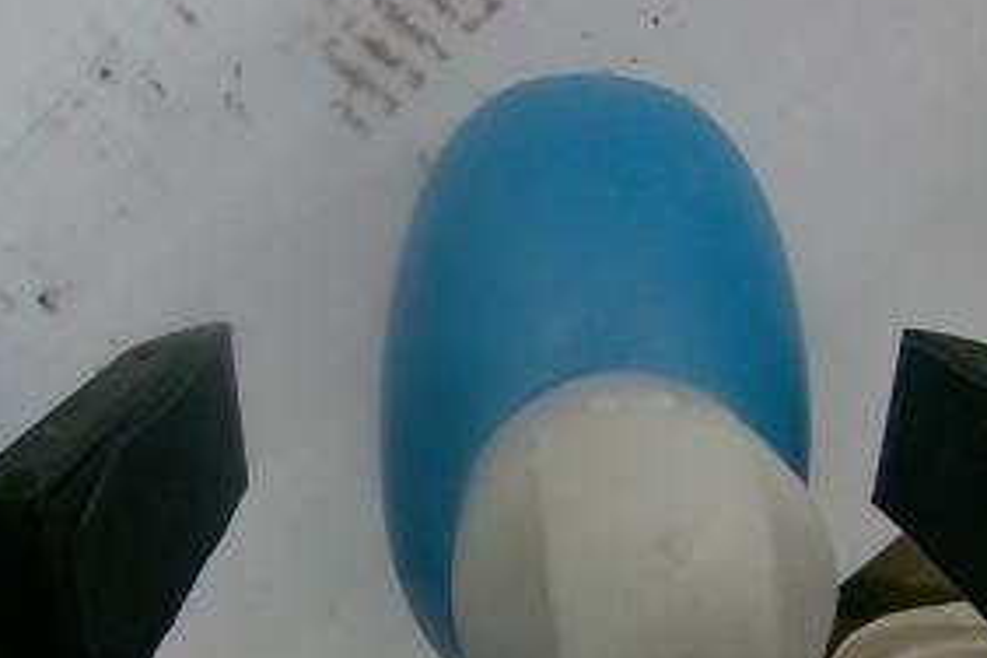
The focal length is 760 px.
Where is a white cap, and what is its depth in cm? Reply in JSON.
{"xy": [645, 579], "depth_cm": 5.6}
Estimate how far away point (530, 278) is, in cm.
7.9
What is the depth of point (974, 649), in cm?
38.2
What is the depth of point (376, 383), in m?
0.253
